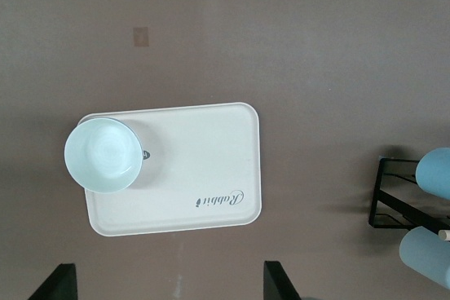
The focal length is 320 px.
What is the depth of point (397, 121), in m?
0.55
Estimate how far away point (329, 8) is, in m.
0.51
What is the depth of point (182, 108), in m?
0.53
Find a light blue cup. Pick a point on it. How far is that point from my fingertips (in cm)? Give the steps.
Where the fingertips would meet: pixel (171, 268), depth ≈ 16.4 cm
Light blue cup: pixel (104, 153), depth ≈ 52.6 cm
Ahead = object depth − fingertip depth = 52.6 − 16.4 = 36.2 cm
Right of the fingertips ≈ -13.4 cm
Down from the fingertips ≈ -5.4 cm
Distance = √(ahead² + right² + down²) = √(36.2² + (-13.4)² + (-5.4)²) = 39.0 cm
